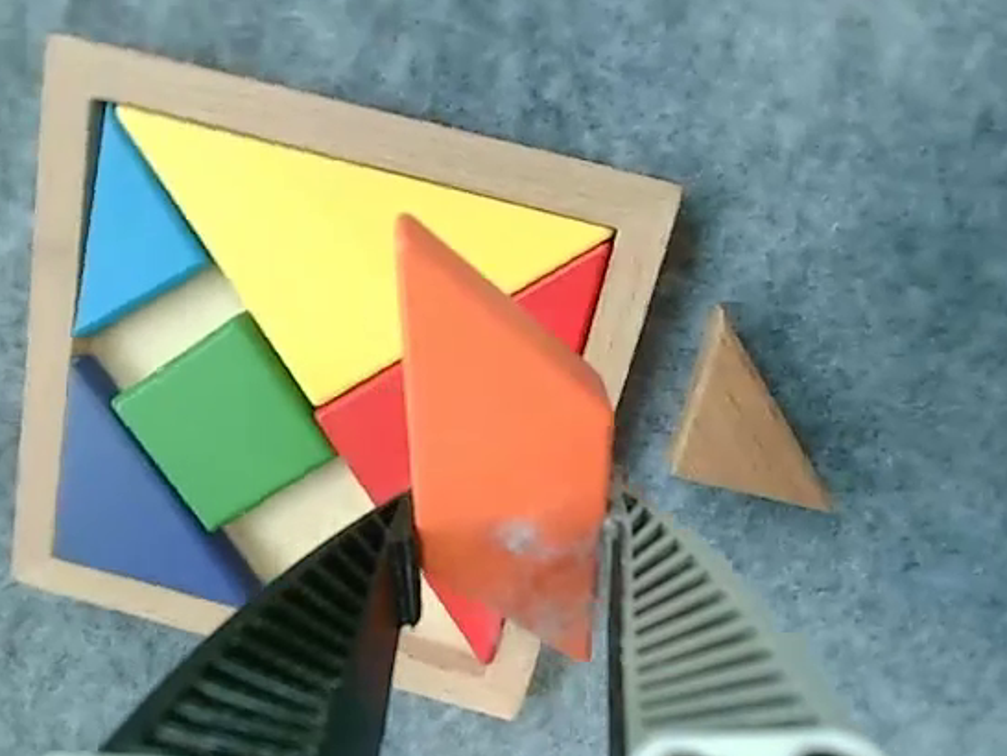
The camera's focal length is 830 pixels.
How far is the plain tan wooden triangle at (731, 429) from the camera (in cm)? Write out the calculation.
Real size ≈ 2.4 cm
Edge pixels: (670, 464), (779, 404)
Size in the image = √((779 − 670)² + (464 − 404)²) = 124 px
Distance = focal length × real size / size in the image = 830 × 2.4 / 124 = 16.1 cm
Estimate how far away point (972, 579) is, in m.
0.17
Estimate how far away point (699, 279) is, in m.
0.16
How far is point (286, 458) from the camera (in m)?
0.17
